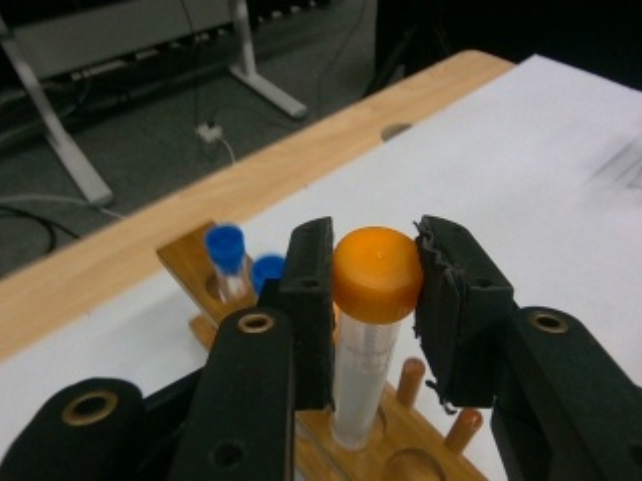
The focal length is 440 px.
Compared to point (63, 305), how much farther from the lens is point (85, 211)?
A. 994 millimetres B. 1929 millimetres
Answer: A
Which of the two, the orange-capped tube @ (372, 327) or point (33, 255), is further from the camera?
A. the orange-capped tube @ (372, 327) B. point (33, 255)
Answer: B
Is point (384, 77) more in the foreground than point (598, 153)?
A. Yes B. No
Answer: B
Next, the distance between the orange-capped tube @ (372, 327) and point (598, 153).
A. 436 millimetres B. 811 millimetres
Answer: A
Checking: how far is point (496, 85) from my camera right now?
A. 518 millimetres B. 263 millimetres C. 1017 millimetres D. 134 millimetres
Answer: A
